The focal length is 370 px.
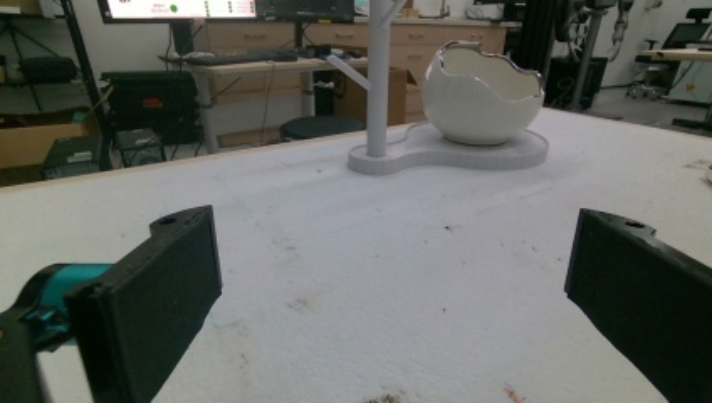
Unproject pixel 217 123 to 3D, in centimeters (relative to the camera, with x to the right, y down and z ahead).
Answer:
(-67.2, -37.9, 176.1)

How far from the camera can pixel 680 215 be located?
0.956 ft

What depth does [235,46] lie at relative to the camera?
2.207 m

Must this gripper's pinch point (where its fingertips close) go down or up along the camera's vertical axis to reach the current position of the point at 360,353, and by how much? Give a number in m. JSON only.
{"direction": "down", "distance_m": 0.061}

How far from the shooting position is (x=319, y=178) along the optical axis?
0.352 meters

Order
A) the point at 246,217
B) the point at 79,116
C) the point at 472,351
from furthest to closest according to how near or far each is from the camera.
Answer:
the point at 79,116 → the point at 246,217 → the point at 472,351

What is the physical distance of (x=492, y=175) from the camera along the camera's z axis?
14.42 inches

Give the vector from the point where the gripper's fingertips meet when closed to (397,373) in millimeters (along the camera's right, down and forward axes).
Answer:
(8, 66, 41)

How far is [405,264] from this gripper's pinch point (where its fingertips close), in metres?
0.119

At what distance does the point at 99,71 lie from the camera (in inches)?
96.08

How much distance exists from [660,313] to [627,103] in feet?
15.691

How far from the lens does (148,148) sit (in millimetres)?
1430

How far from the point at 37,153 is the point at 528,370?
2286 mm

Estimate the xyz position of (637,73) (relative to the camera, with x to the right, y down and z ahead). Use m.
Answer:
(3.249, -1.488, 4.178)

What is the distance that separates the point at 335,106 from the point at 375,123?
6.796 ft

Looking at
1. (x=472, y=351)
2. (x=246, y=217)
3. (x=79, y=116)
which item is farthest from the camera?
(x=79, y=116)

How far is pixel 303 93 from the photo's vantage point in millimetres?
1920

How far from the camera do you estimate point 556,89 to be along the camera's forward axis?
332.6 cm

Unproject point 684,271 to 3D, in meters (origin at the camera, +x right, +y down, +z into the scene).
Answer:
(0.058, 0.012, 0.064)

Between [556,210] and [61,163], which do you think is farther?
[61,163]

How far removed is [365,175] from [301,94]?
1.695 metres

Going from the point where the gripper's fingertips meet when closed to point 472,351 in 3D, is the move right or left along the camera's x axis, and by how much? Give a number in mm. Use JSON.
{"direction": "right", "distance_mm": 44}

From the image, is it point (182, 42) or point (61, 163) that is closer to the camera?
point (61, 163)

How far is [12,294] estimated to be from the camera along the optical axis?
0.198 meters

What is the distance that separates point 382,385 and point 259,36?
2423mm

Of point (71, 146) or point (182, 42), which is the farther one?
point (182, 42)

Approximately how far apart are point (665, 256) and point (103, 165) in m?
1.482
